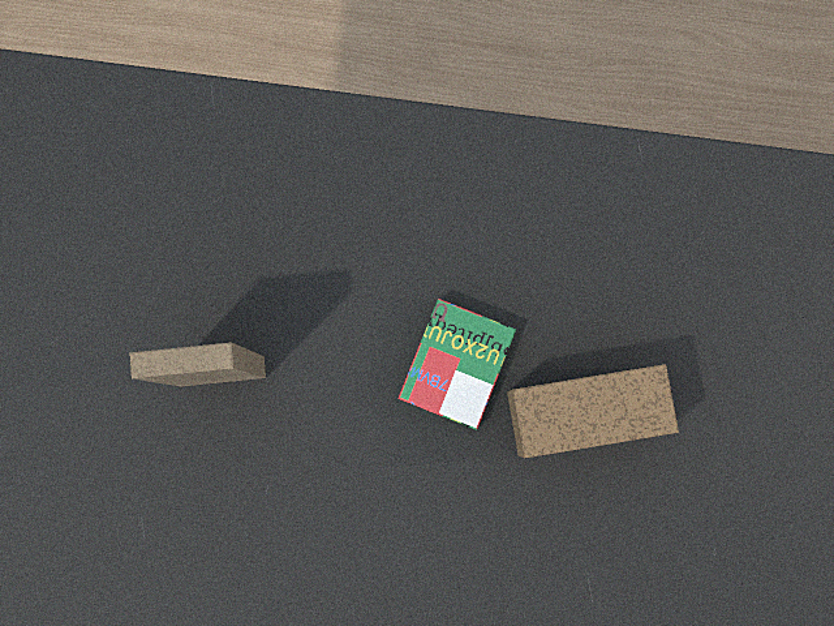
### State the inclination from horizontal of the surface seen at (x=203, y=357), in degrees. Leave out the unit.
0

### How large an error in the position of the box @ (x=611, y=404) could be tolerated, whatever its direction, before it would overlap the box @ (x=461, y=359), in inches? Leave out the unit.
0.4

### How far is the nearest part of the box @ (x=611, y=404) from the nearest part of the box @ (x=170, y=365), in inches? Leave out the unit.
5.7

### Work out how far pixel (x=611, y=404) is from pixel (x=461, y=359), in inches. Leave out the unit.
3.6

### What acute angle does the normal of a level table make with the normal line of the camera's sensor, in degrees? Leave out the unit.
6

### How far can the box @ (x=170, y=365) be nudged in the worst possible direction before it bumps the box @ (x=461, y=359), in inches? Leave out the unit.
3.2

